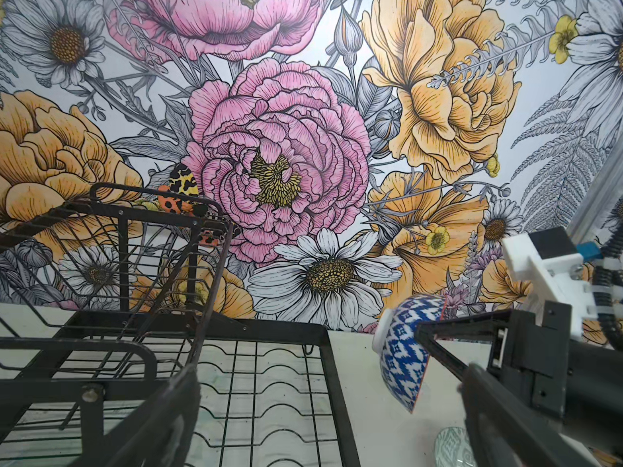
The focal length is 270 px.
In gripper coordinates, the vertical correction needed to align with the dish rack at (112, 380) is 6.4 cm down.
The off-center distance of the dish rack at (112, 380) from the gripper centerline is 13.7 cm left.
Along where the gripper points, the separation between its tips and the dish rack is 4.6 cm.
